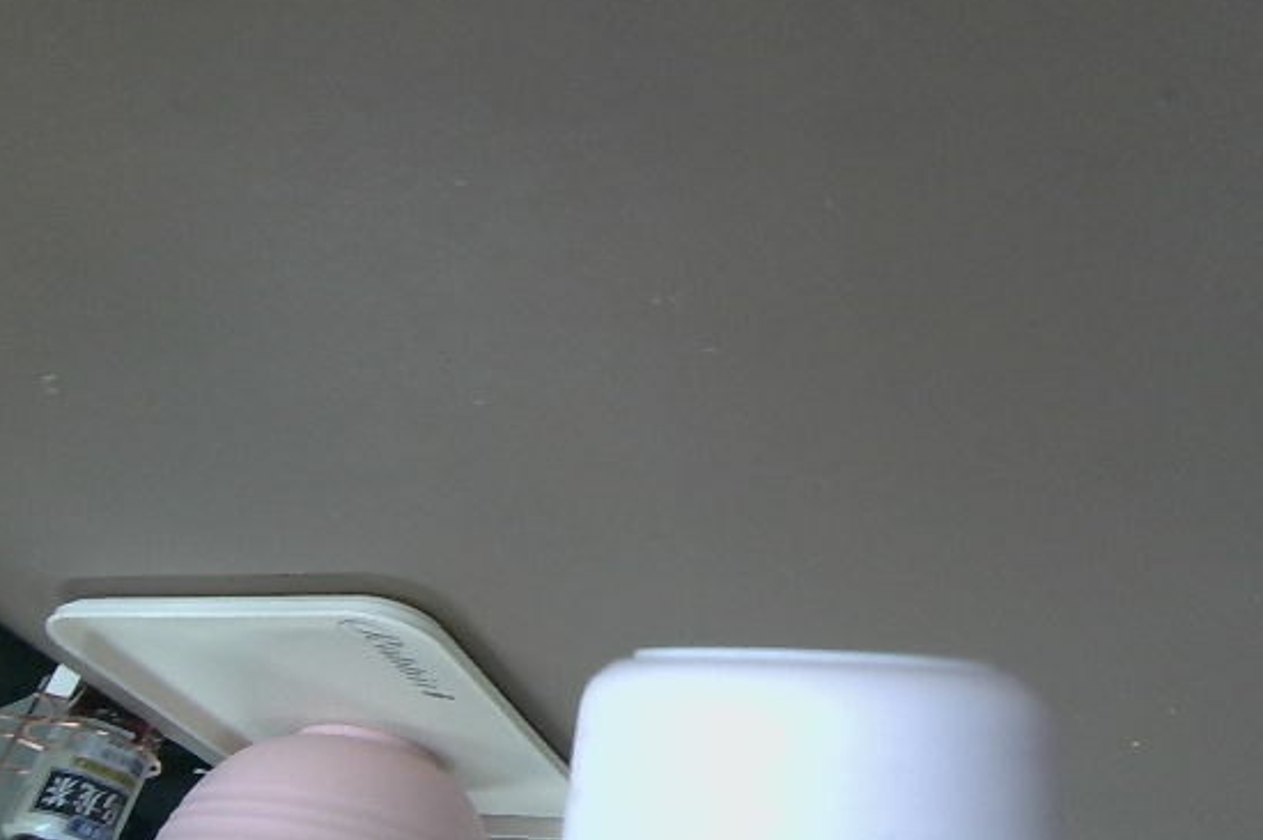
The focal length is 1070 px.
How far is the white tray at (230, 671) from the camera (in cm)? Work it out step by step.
Real size ~ 25.6 cm
Edges: (53, 615), (548, 747)
Size in pixels = sqrt((548 - 53)**2 + (747 - 615)**2) = 512 px
Depth = focal length * real size / size in pixels = 1070 * 25.6 / 512 = 53.5 cm
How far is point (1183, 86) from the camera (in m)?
0.24
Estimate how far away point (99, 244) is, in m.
0.32
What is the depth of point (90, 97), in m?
0.28
